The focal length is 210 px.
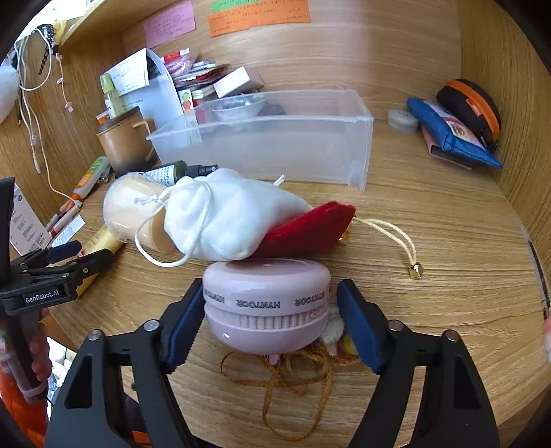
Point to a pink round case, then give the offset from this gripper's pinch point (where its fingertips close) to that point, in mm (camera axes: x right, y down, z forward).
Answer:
(267, 307), offset (-3, -8, -54)

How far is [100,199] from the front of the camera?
28.5cm

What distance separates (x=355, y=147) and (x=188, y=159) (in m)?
0.189

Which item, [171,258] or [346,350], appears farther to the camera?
[171,258]

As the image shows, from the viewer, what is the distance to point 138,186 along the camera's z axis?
0.151 m

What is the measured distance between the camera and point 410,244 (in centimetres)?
14.8

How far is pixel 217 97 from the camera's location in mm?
350

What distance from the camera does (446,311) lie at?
103 millimetres

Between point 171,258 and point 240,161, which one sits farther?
point 240,161

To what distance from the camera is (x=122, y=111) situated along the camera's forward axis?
314 mm

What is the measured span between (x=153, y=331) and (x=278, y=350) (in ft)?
0.165

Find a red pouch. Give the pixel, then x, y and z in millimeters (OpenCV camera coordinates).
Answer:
(310,227), at (19, -1, 104)

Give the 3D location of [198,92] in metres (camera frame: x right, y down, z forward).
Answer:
(-0.133, -0.247, 0.310)

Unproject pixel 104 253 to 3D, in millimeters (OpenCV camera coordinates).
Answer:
(-160, 23, 156)

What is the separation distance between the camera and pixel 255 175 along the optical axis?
0.235m

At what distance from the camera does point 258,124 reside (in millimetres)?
183

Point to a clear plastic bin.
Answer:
(276, 145)

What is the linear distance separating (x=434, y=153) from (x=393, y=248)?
0.224 meters

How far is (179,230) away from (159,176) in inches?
6.29

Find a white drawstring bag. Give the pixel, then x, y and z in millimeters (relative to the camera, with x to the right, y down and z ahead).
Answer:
(224, 214), at (-21, -7, 93)

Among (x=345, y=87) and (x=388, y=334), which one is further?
(x=345, y=87)
